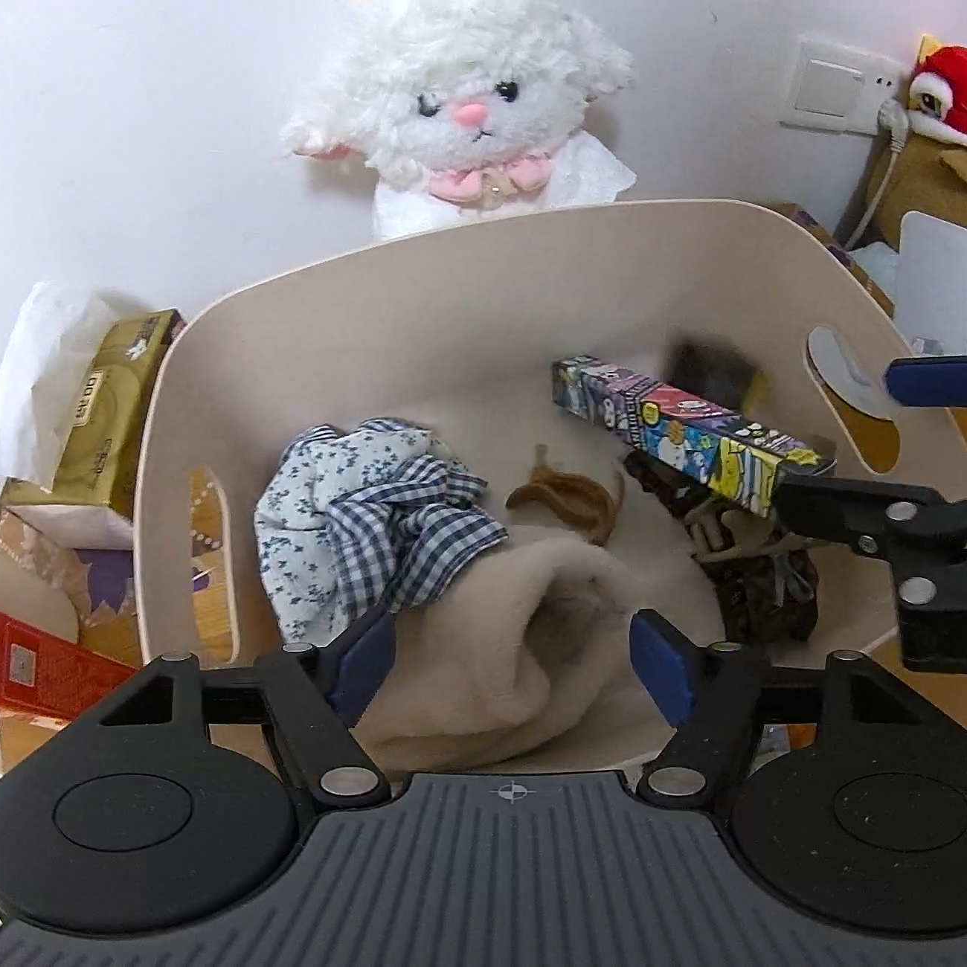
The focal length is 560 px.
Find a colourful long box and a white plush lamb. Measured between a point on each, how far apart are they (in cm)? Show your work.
Colourful long box: at (686, 427), depth ≈ 21.7 cm
White plush lamb: at (470, 111), depth ≈ 19.8 cm
Offset across the image ≈ 16.3 cm
Depth offset = 21.7 - 19.8 = 1.9 cm
Total distance = sqrt(offset across the image^2 + depth offset^2) = sqrt(16.3^2 + 1.9^2) = 16.4 cm
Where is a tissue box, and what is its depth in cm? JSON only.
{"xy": [105, 402], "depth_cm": 25.4}
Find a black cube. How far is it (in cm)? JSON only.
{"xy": [713, 373], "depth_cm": 28.8}
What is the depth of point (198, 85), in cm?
20.7
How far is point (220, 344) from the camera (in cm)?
21.2
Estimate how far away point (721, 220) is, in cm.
23.3
